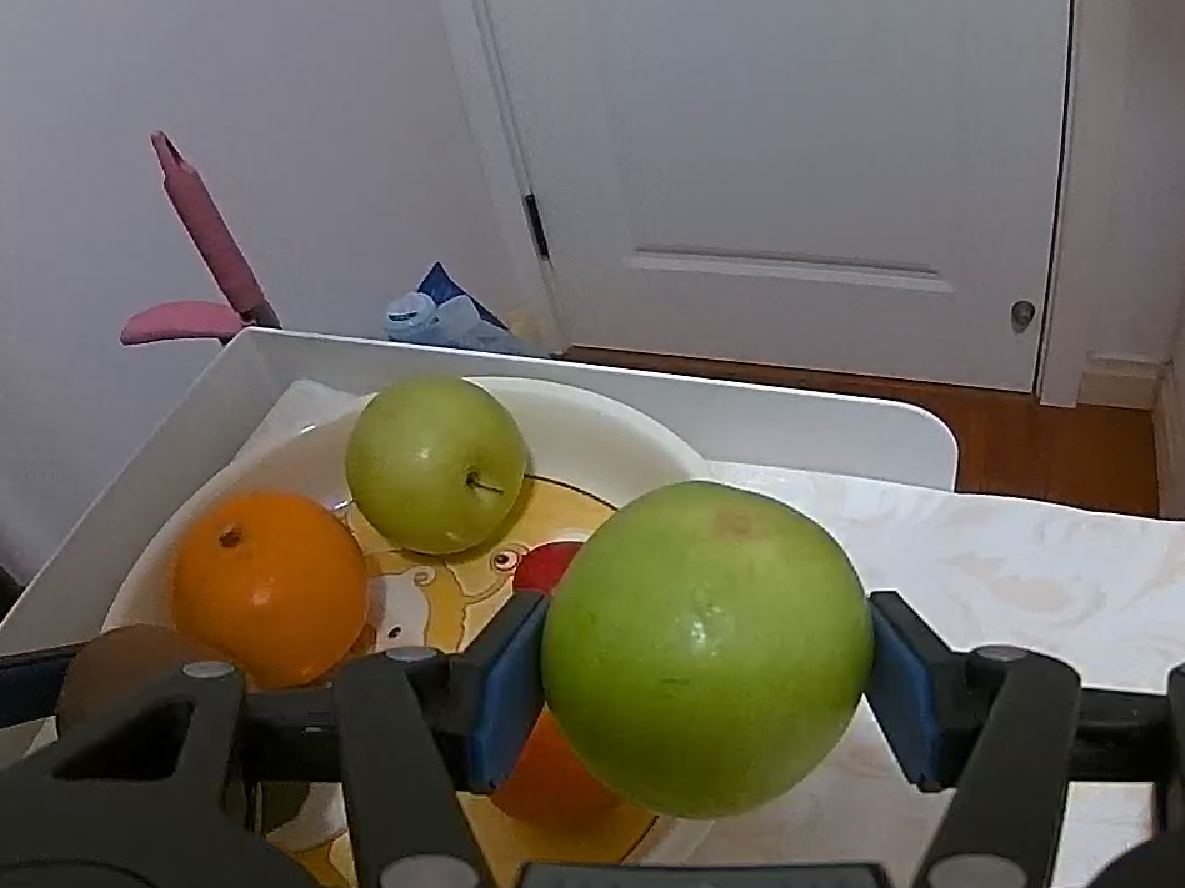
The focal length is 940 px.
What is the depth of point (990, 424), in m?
1.36
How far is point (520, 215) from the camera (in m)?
1.42
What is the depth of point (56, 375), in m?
0.71
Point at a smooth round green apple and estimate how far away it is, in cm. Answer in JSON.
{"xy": [708, 653], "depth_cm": 11.3}
